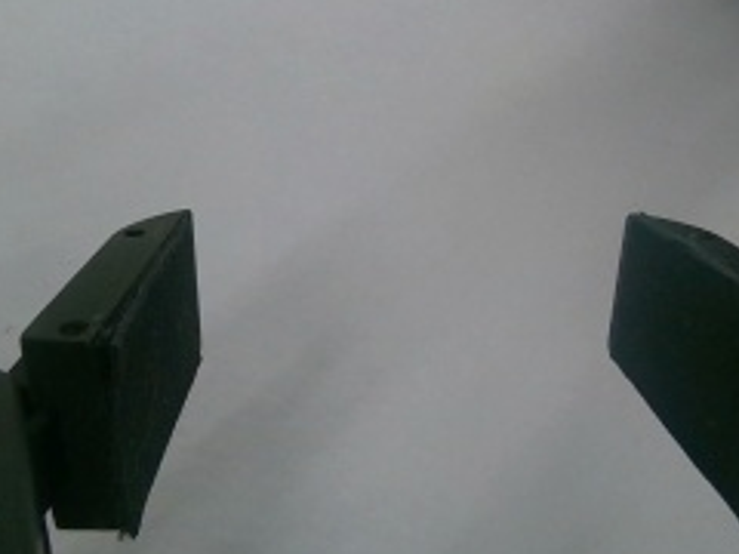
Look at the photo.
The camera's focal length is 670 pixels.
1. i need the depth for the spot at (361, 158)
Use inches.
Roughly 7.8in.
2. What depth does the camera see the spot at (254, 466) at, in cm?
I'd say 15.0cm.
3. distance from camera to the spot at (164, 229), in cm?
I'd estimate 9.3cm.
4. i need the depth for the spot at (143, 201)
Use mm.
About 171mm from the camera.
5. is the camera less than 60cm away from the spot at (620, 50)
yes
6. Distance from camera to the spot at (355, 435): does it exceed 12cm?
yes
